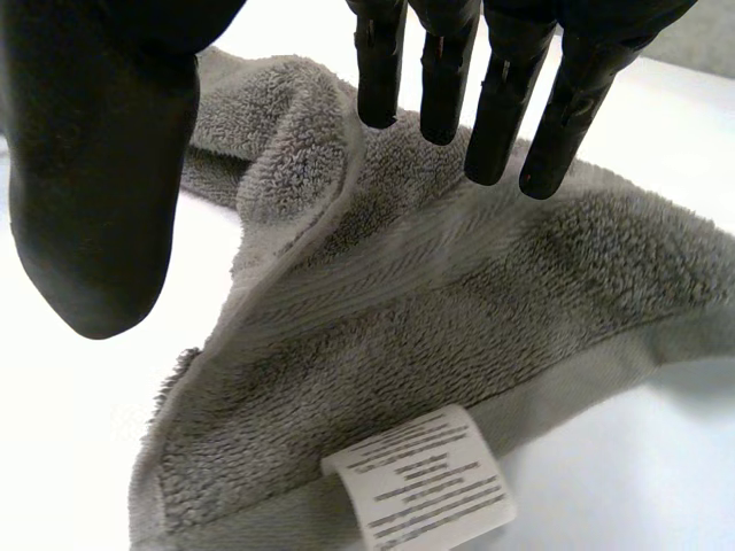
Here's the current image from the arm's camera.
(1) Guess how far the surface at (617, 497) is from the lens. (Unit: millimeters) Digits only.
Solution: 227
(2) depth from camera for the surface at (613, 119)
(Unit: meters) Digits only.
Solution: 0.488
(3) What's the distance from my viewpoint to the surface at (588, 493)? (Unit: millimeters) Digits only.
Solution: 226
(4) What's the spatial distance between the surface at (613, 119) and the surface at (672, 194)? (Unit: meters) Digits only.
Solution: 0.118
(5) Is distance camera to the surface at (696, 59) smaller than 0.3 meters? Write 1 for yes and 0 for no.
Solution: 0
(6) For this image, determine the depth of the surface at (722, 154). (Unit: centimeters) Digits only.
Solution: 46.3
